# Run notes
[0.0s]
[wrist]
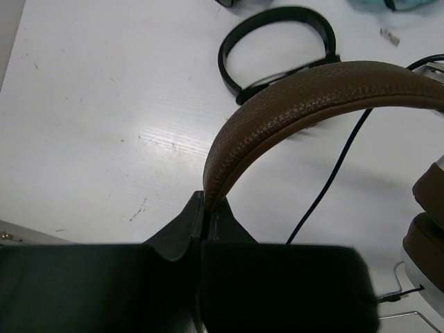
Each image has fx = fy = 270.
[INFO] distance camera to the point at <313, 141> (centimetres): 36.5
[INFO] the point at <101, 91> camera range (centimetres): 39.9
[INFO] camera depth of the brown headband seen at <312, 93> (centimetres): 9.1
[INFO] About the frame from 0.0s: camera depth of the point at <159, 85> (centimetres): 39.1
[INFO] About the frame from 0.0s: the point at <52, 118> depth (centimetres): 40.4
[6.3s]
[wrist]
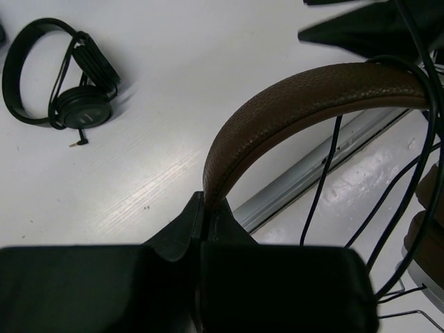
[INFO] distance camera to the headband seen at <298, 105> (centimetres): 9.2
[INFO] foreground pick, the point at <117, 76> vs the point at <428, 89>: point at <428, 89>
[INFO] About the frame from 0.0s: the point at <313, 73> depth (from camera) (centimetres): 9.7
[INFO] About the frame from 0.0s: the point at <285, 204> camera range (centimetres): 36.5
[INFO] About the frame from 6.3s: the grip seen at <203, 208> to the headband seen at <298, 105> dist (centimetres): 5.6
